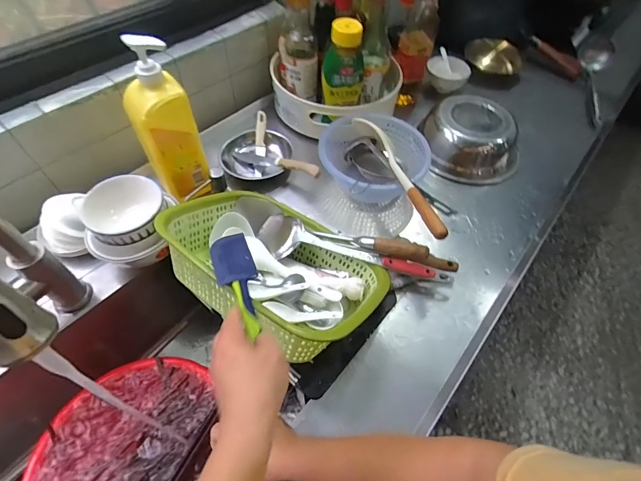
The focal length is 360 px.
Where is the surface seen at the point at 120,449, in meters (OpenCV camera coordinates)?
(-0.302, 0.317, 0.552)

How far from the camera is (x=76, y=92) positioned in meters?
0.62

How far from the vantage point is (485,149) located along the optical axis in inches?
30.16

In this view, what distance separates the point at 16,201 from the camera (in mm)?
616

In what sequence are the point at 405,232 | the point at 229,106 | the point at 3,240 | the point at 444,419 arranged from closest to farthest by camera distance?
the point at 3,240 < the point at 405,232 < the point at 229,106 < the point at 444,419

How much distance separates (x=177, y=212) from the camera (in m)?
0.56

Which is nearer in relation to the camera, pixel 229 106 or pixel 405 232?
pixel 405 232

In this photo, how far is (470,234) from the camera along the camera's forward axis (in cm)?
66.7

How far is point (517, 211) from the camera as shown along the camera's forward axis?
27.28 inches

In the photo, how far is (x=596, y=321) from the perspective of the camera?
132.9 cm

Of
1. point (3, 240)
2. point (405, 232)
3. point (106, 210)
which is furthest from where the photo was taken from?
point (405, 232)

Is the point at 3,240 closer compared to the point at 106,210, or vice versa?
the point at 3,240

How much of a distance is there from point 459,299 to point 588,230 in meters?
1.38

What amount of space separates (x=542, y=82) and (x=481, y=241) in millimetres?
663

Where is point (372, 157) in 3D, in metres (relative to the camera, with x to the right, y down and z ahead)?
(0.108, -0.172, 0.736)

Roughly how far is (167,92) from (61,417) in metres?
0.53

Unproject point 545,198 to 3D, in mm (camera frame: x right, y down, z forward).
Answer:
(467, -87, 722)

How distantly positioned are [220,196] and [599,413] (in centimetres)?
136.5

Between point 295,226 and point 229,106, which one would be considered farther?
point 229,106

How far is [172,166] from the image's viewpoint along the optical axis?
0.62 metres

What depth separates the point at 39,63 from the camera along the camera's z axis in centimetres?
58.3

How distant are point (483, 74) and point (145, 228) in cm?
95.8

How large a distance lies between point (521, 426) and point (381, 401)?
3.014 feet
